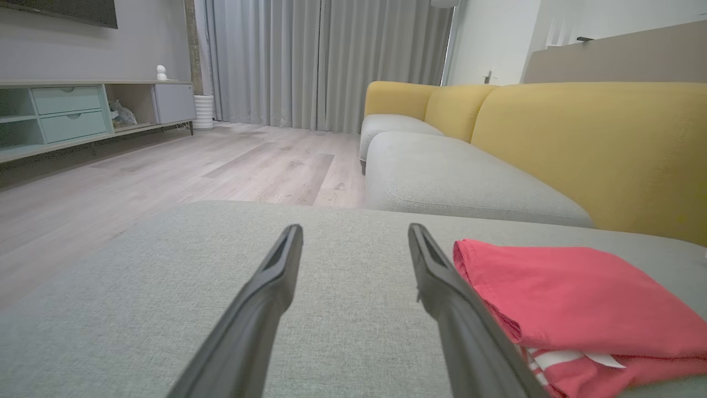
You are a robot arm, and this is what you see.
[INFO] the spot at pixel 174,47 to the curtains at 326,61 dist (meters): 1.64
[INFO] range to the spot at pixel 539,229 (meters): 0.45
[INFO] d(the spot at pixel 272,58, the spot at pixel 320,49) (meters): 0.61
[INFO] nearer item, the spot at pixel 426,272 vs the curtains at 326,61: spot at pixel 426,272
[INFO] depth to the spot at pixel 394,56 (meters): 3.25
